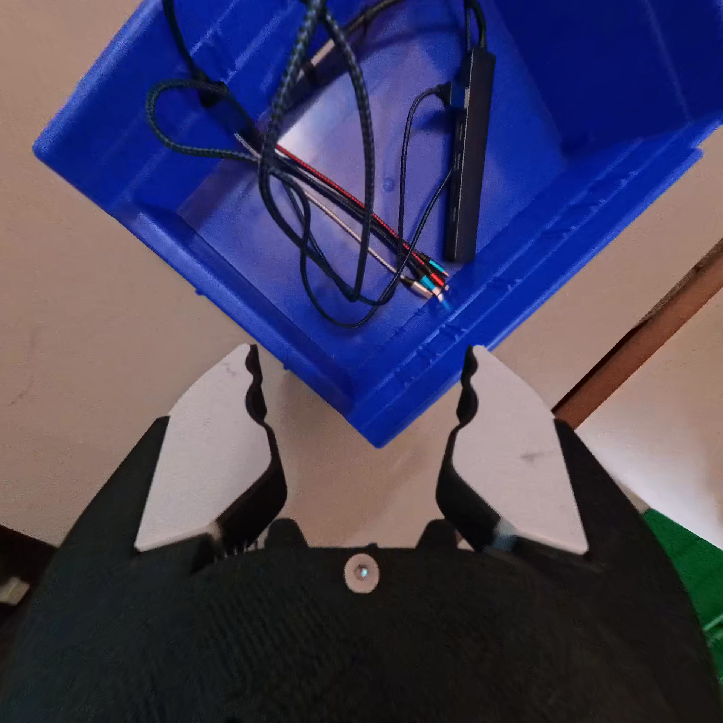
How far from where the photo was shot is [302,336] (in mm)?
251

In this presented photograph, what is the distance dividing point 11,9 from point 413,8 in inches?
9.63

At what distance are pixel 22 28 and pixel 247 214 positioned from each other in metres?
0.154

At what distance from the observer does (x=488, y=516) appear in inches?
2.50

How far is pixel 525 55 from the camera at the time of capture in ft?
0.692

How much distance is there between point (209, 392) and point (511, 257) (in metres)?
0.216

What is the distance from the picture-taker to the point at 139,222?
0.585 ft

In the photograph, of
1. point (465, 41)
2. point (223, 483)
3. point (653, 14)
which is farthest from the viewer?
point (465, 41)

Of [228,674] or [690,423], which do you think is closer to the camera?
[228,674]

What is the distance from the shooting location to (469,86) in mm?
207

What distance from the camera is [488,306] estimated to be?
0.661 feet

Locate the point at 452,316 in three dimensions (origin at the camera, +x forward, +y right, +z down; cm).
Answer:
(22.4, 6.7, -3.3)

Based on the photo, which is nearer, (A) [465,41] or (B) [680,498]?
(A) [465,41]

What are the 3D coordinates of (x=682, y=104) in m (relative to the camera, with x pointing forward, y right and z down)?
(0.175, 0.185, -0.148)

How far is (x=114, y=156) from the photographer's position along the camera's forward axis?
150mm

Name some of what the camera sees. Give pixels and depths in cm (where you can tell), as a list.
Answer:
- blue bin (422,375): 20.3 cm
- dark hub (467,156): 22.2 cm
- cables (332,203)

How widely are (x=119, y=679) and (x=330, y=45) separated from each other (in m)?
0.293

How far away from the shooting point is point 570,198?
214 mm
